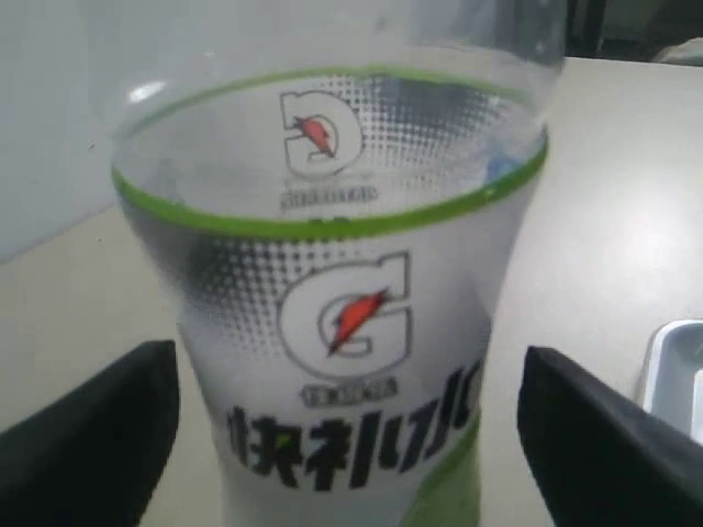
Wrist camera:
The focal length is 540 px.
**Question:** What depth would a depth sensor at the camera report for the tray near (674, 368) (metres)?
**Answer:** 0.218

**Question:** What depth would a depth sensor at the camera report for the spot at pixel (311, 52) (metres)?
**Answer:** 0.531

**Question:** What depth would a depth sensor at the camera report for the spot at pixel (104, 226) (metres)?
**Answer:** 0.340

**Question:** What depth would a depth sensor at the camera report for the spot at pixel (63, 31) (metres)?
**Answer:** 0.313

